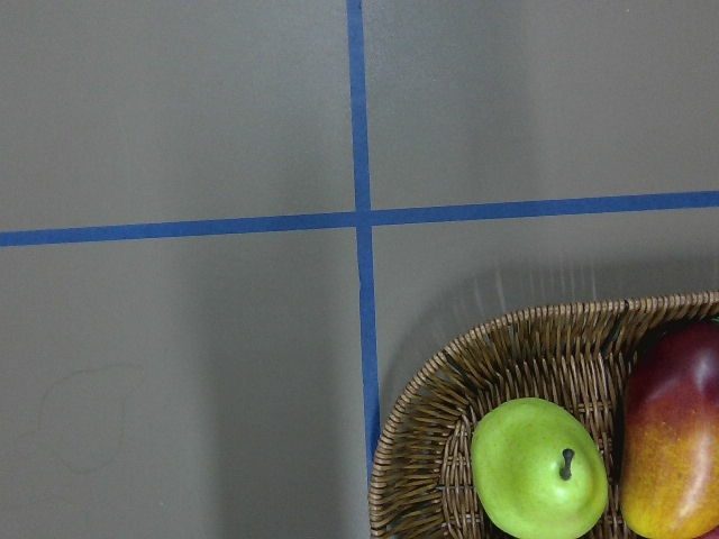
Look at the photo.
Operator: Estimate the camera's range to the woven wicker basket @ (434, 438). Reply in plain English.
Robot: I'd estimate 0.322 m.
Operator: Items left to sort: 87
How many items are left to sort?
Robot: There are 87 items left to sort.
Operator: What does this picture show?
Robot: A wicker basket holding fruit sits in the lower right corner of a grey surface marked with crossing blue lines.
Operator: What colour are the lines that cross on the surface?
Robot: Blue
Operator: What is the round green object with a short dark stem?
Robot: A green fruit, possibly a pear or apple
